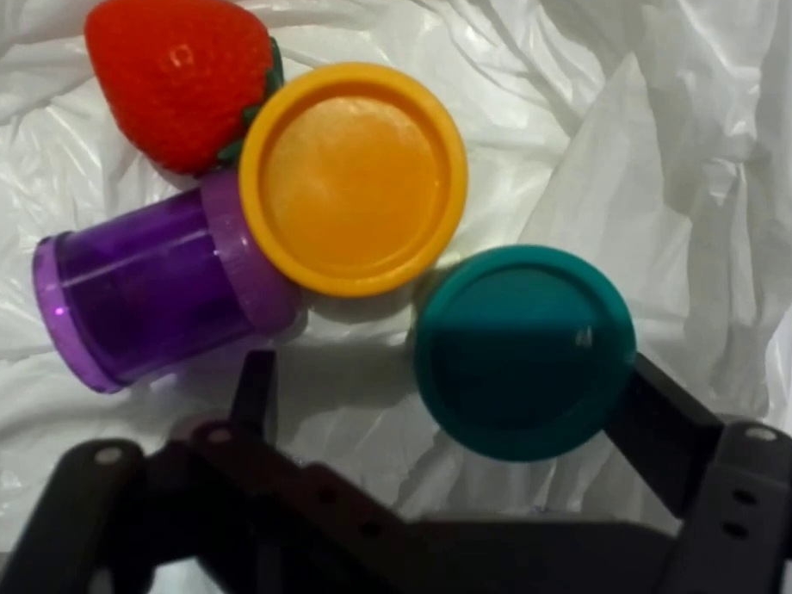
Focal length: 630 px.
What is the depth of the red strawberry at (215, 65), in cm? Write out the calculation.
Actual size ≈ 4.6 cm
Edge pixels: (107, 103), (277, 45)
Size in pixels = √((277 - 107)² + (103 - 45)²) = 180 px
Distance from the camera = focal length · actual size / size in pixels = 630 · 4.6 / 180 = 16.1 cm
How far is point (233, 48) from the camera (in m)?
0.155
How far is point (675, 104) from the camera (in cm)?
14.8
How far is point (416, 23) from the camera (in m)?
0.184
